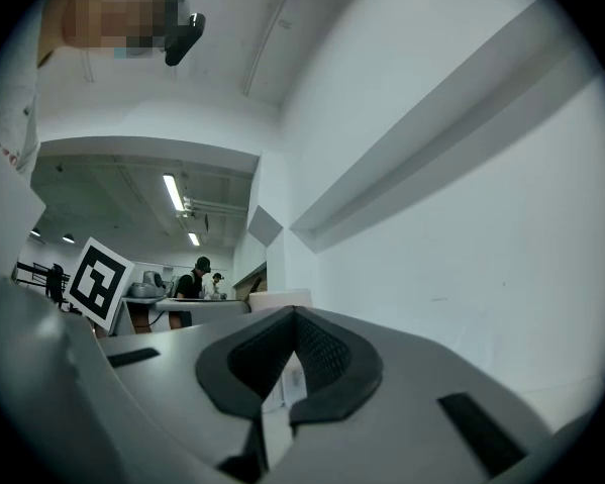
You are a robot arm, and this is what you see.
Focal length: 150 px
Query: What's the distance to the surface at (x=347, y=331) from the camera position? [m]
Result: Around 0.072 m.
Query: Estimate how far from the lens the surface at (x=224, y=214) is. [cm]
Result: Estimated at 306.4 cm.
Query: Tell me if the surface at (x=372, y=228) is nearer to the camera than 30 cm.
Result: no
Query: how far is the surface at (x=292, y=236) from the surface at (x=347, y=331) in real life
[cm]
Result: Straight line: 81.3 cm.
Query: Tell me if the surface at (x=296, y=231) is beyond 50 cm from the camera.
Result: yes
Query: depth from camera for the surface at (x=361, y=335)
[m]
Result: Its depth is about 0.068 m.
